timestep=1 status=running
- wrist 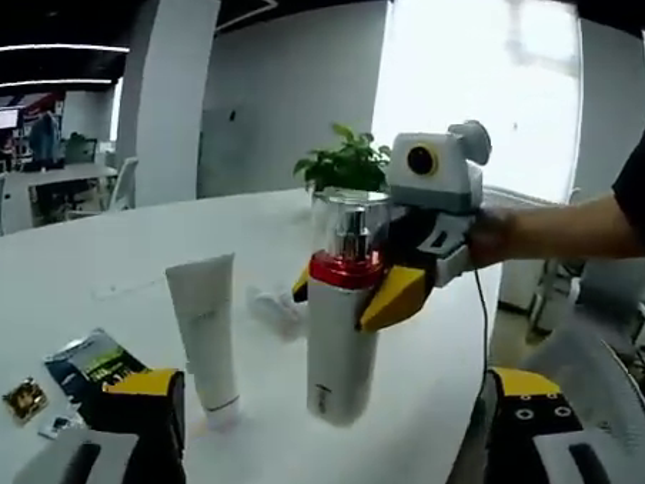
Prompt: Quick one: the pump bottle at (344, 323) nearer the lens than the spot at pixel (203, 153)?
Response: Yes.

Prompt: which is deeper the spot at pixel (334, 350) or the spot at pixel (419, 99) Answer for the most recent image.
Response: The spot at pixel (419, 99).

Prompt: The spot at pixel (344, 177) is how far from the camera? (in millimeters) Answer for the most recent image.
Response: 1039 mm.

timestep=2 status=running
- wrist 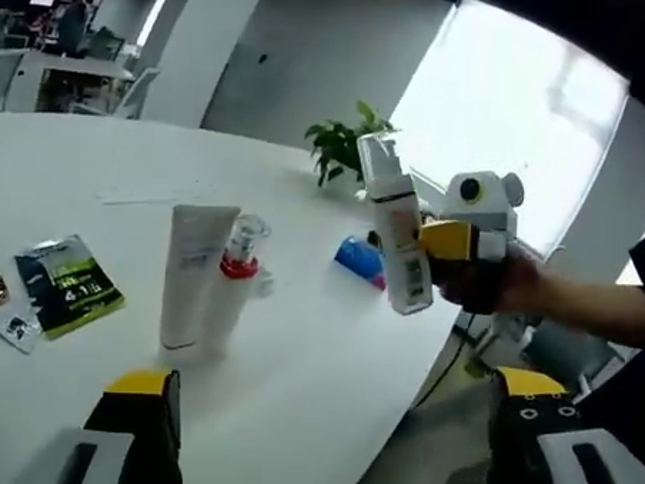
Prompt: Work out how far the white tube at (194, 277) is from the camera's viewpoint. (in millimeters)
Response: 234 mm.

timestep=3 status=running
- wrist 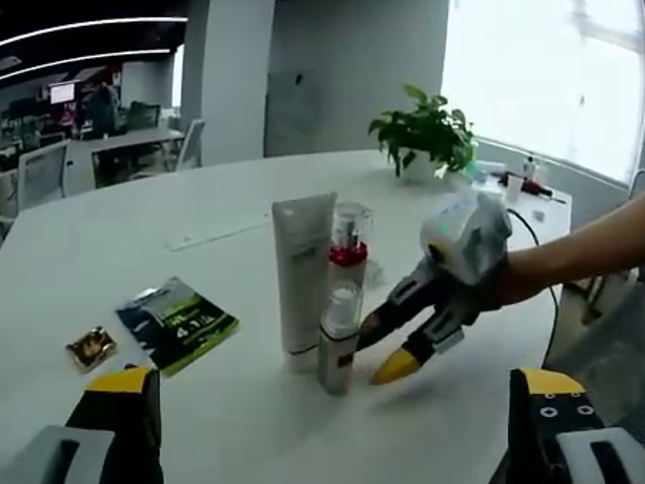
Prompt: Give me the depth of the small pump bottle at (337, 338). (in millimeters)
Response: 239 mm.

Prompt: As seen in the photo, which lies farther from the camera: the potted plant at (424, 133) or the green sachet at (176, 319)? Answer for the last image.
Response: The potted plant.

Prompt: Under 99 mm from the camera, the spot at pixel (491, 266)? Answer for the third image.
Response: No.

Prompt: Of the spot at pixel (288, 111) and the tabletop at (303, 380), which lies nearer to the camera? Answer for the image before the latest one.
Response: The tabletop at (303, 380).

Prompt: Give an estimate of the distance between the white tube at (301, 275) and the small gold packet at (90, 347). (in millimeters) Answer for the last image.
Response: 291 mm.

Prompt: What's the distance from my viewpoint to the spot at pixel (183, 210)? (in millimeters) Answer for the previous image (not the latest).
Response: 198 mm.

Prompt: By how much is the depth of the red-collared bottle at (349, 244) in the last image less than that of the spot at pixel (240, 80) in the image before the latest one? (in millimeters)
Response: 3027 mm.

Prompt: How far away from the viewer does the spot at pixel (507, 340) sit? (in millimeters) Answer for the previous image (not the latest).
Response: 1824 mm.

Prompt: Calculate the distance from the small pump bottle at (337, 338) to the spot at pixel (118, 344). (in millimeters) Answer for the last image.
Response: 272 mm.

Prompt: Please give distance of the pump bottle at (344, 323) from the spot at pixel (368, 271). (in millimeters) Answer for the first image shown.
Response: 33 mm.

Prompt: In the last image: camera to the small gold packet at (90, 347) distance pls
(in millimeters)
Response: 274 mm.

